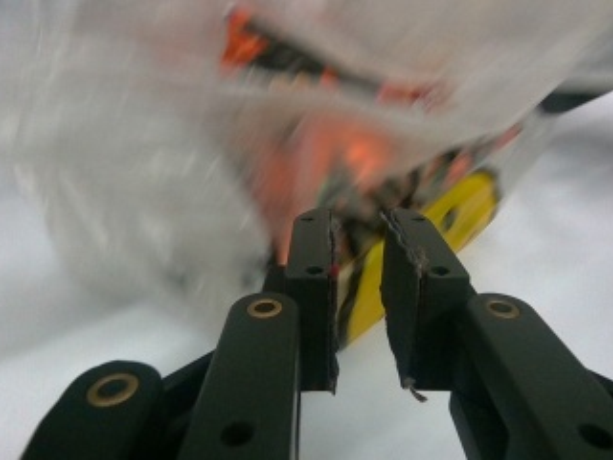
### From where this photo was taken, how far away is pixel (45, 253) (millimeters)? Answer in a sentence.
That's 216 millimeters.

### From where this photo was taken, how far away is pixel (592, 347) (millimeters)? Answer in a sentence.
That's 197 millimeters.

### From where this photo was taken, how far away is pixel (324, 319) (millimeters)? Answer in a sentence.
That's 76 millimeters.

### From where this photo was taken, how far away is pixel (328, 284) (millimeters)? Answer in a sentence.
That's 76 millimeters.

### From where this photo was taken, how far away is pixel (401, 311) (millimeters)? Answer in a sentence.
That's 86 millimeters.

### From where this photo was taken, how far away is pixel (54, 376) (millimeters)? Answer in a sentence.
That's 177 millimeters.

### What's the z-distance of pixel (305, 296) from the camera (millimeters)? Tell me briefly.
Maybe 76 millimeters.

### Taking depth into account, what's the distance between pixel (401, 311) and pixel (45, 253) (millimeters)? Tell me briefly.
Just about 201 millimeters.

